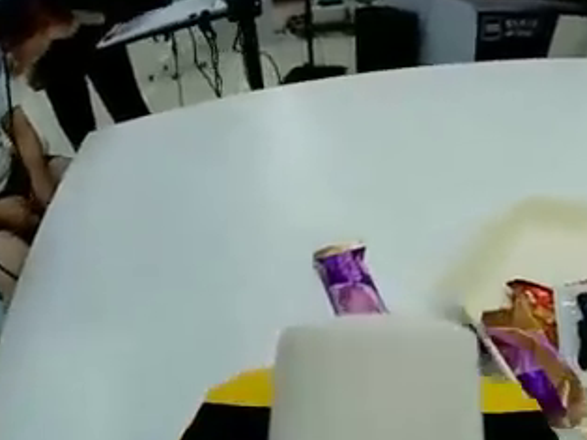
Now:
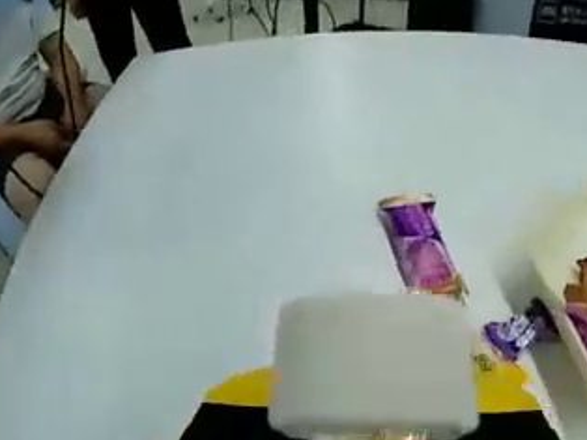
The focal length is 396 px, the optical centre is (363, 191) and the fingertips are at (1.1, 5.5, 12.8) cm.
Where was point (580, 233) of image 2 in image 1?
[510, 255]
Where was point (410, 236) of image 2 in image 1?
[340, 283]
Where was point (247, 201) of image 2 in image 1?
[201, 263]
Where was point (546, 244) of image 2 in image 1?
[474, 273]
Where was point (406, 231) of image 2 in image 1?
[337, 278]
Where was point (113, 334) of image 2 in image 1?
[96, 389]
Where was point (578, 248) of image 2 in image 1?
[508, 270]
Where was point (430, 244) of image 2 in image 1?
[359, 288]
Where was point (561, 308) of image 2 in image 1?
[485, 333]
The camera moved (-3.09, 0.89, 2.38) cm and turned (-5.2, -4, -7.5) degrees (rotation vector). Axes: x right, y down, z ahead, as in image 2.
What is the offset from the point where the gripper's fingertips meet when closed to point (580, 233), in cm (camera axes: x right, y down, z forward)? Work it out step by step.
In image 1: (510, 255)
Lens distortion: too large to triangulate
Depth by eye ≈ 25.6 cm
Right of the camera ≈ 15.8 cm
Down from the camera ≈ 3.0 cm
From the fingertips = (right, down, depth) - fingertips = (15.8, 3.0, 25.6) - (1.1, 5.5, 12.8) = (14.7, -2.5, 12.8) cm
Would the fingertips close on that exact spot? no
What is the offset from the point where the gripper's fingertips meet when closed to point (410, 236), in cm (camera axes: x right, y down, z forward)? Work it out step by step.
In image 1: (340, 283)
Lens distortion: small
With the camera's turn undone = (340, 283) rotated by (5.2, 4, 7.5) degrees = (359, 244)
Disparity in x = 359 - 410 = -51 px
Pixels from centre = 359 - 363 = -4 px
Depth = (focal length × move right - pixels from centre × move ahead) / disparity = (396 × (-3.09) - (-4) × 2.38) / (-51) = (-1223.64 - (-9.52)) / (-51) = -1214.12 / (-51) = 23.8 cm
Right of the camera = (x - centre x) × depth / focal length = (410 - 363) × 23.8 / 396 = 2.8 cm
Down from the camera = (y - centre y) × depth / focal length = (236 - 191) × 23.8 / 396 = 2.7 cm
From the fingertips = (right, down, depth) - fingertips = (2.8, 2.7, 23.8) - (1.1, 5.5, 12.8) = (1.7, -2.8, 11.0) cm
Would the fingertips close on that exact spot? no
